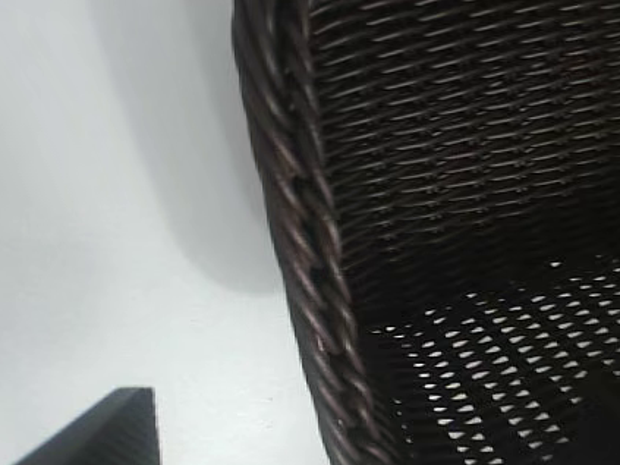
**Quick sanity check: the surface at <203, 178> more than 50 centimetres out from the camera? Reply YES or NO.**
NO

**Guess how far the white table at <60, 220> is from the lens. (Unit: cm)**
26.5 centimetres

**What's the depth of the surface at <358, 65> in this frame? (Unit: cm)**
28.8 centimetres

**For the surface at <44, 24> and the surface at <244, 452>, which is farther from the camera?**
the surface at <244, 452>

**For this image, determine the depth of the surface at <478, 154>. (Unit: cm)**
31.7 centimetres

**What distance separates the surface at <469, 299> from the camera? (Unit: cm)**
33.0 centimetres

